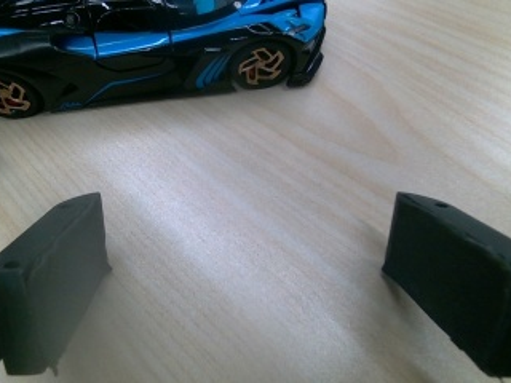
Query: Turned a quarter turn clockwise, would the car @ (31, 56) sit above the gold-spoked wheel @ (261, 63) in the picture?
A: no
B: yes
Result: B
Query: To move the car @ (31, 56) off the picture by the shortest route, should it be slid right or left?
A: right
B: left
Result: B
